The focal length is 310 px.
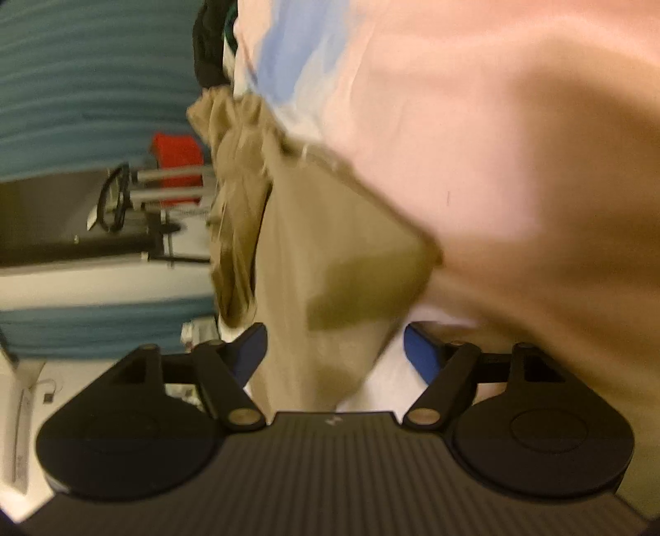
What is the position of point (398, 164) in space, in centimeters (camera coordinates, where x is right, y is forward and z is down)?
(3.0, 13.8, -4.3)

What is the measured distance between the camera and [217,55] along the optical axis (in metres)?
0.837

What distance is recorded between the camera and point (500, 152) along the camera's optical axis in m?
0.090

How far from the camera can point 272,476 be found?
0.134ft

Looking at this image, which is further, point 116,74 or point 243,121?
point 116,74

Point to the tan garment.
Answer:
(330, 264)

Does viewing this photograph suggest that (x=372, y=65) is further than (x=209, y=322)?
No

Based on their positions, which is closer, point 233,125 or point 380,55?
point 380,55

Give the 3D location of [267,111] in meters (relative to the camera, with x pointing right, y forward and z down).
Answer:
(-0.069, 0.285, -0.149)

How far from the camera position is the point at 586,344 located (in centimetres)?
7.0

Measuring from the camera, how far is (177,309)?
1.732m

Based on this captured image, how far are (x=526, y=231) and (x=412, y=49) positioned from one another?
98mm

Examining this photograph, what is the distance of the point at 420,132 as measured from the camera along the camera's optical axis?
0.123m

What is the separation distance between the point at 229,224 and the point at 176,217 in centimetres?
144.9

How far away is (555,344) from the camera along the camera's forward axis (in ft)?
0.262

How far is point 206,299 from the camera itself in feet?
6.037

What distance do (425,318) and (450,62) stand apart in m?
0.115
